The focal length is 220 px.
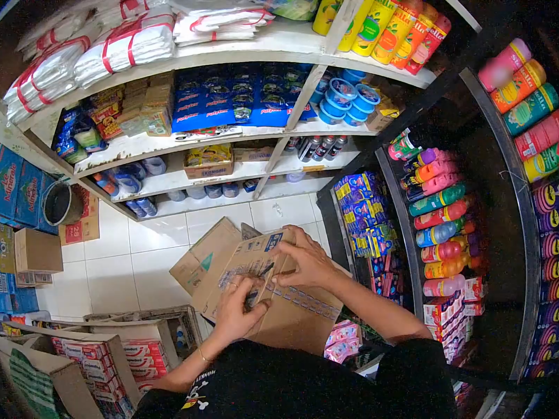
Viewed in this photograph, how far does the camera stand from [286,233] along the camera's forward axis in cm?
43.0

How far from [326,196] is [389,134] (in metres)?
0.582

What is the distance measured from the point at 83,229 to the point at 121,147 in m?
1.062

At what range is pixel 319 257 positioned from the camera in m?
0.380

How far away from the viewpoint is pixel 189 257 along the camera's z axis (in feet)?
3.810

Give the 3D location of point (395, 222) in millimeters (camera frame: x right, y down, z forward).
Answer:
(637, 66, 1053)

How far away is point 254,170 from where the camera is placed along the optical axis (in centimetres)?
97.0

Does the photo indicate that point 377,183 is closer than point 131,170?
No

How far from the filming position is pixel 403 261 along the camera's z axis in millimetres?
1058

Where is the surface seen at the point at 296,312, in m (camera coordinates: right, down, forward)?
(0.038, 0.213, 0.409)

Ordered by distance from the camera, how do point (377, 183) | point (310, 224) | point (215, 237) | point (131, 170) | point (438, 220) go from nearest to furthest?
point (438, 220) → point (131, 170) → point (377, 183) → point (215, 237) → point (310, 224)

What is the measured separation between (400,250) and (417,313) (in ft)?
1.581

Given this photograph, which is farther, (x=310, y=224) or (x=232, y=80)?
(x=310, y=224)

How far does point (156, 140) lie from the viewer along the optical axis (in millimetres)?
570

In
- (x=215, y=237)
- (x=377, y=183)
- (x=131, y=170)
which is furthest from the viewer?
(x=215, y=237)

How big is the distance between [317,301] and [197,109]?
64.9cm

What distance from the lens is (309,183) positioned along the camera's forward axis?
145.1cm

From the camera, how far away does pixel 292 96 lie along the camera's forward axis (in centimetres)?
67.8

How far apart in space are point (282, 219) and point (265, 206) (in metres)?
0.141

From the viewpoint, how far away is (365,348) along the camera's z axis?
1.081 metres

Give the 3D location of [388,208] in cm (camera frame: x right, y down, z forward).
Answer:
(58.3, -0.7, 104.8)

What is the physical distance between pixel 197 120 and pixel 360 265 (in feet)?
3.474

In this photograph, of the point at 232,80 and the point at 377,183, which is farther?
the point at 377,183
